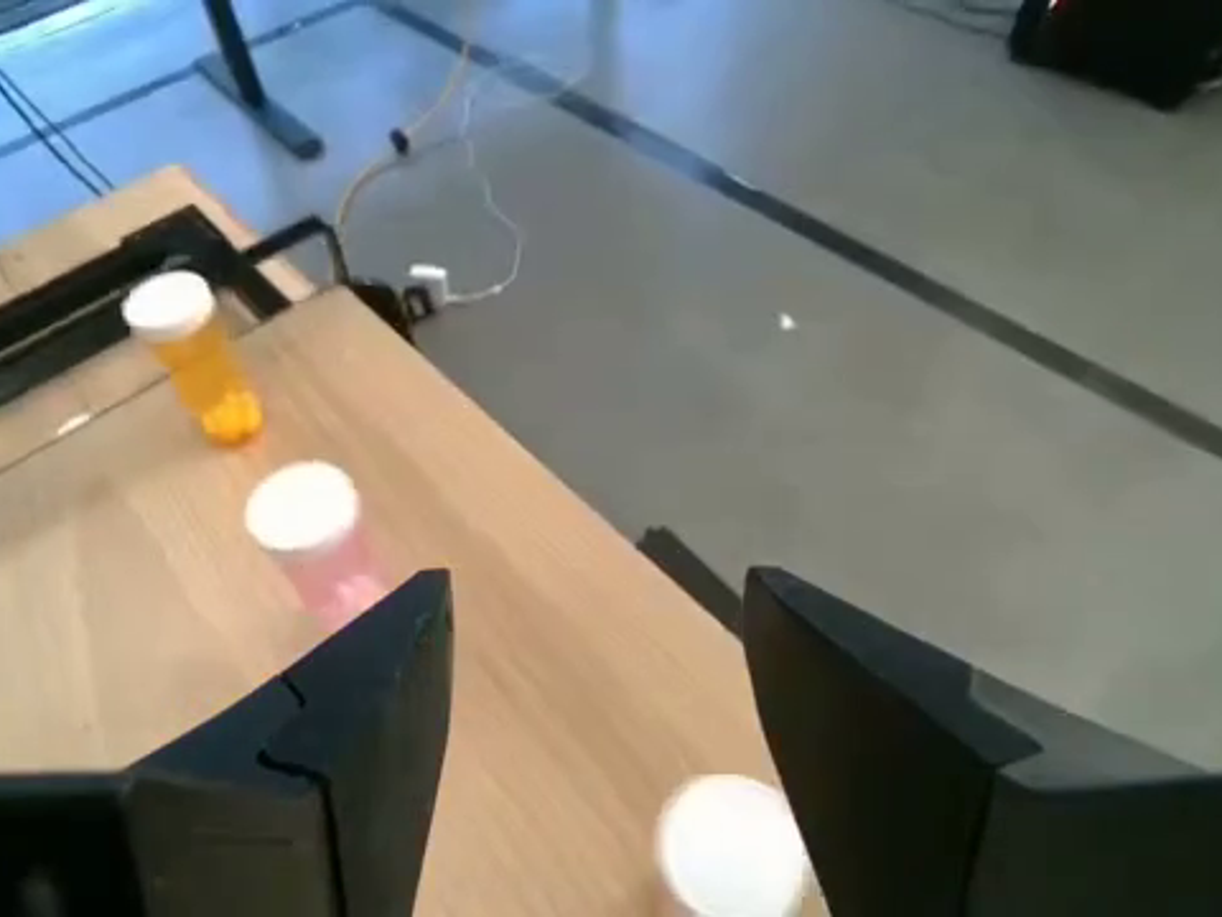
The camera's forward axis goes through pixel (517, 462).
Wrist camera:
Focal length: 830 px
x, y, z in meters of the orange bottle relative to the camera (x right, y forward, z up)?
[-0.112, 0.252, 0.046]
